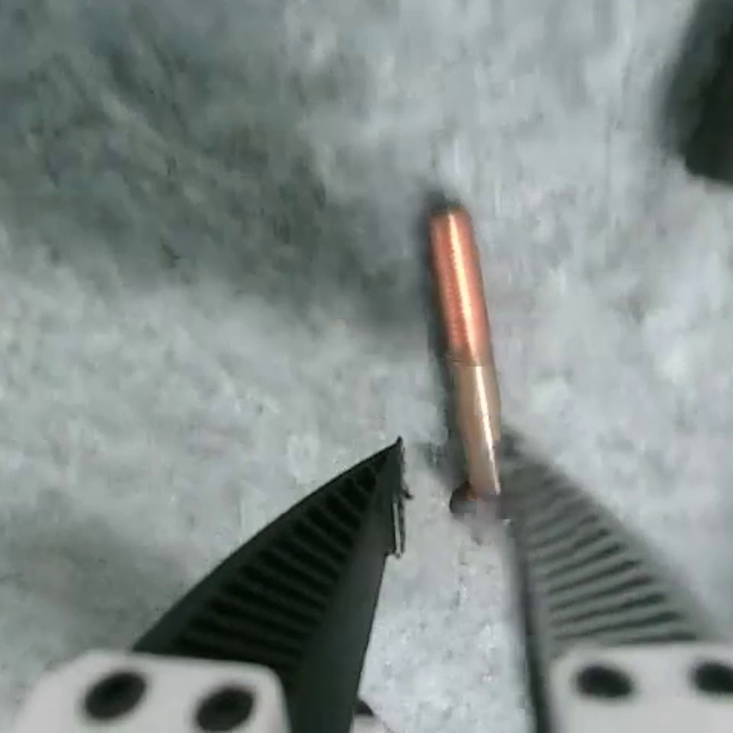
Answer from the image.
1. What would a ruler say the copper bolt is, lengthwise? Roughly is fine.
65 mm.
